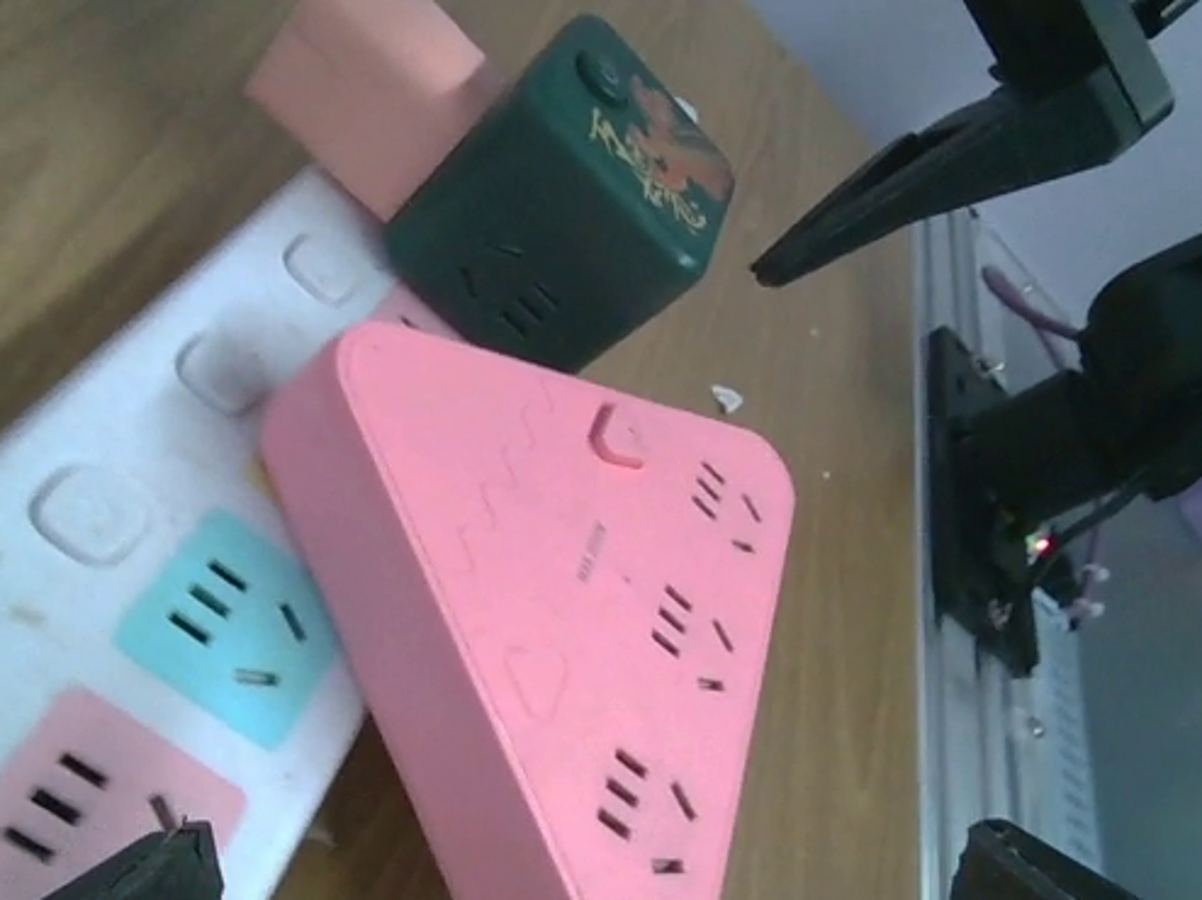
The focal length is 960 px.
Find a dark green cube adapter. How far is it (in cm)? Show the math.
Location: (568, 220)
Edge pixels: (477, 127), (670, 302)
Span in the image = sqrt((670 - 477)**2 + (302 - 127)**2) = 261 px
Real span ~ 5.5 cm
Depth = focal length * real span / span in the image = 960 * 5.5 / 261 = 20.2 cm
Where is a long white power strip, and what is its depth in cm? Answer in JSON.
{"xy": [54, 602], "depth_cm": 14.9}
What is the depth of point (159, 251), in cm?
22.5
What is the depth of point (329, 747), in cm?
17.0
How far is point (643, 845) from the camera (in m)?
0.17
